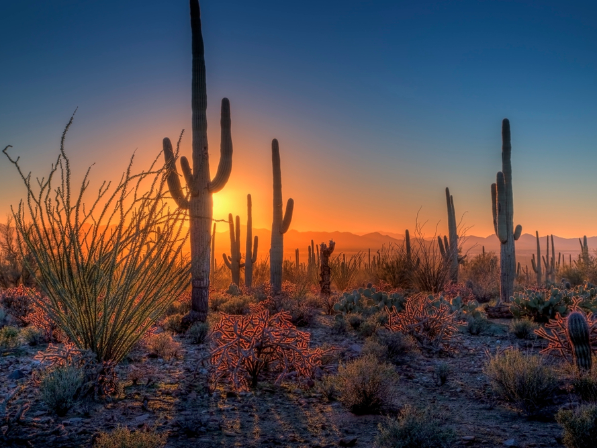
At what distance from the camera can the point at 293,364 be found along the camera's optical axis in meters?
5.83

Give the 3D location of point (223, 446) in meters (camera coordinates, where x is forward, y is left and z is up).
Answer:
(4.00, 0.64, -1.91)

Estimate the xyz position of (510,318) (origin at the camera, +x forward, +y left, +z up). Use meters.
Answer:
(11.30, -5.20, -2.32)

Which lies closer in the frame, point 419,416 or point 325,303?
point 419,416

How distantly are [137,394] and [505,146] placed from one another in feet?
43.7

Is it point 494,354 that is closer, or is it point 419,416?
point 419,416

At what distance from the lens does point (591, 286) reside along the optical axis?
45.5 ft

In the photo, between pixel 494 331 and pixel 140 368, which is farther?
pixel 494 331

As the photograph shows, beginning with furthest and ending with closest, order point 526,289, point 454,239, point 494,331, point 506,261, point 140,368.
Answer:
point 454,239
point 506,261
point 526,289
point 494,331
point 140,368

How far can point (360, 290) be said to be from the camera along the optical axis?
1156cm

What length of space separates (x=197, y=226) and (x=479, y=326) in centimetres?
615

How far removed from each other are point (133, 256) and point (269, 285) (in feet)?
33.5

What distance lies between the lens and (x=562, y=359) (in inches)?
253

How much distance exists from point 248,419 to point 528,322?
21.0 ft

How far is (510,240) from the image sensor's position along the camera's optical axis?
14.0 metres

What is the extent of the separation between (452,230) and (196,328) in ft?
53.8

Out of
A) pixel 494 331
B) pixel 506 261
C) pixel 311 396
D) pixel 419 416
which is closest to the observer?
pixel 419 416

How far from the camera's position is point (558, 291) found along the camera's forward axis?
393 inches

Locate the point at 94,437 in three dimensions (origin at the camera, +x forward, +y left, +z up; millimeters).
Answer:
(4026, 1749, -1831)

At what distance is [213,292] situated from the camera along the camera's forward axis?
14566 millimetres

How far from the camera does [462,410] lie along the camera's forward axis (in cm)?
496

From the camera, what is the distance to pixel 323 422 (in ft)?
15.2

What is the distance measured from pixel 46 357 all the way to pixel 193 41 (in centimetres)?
753
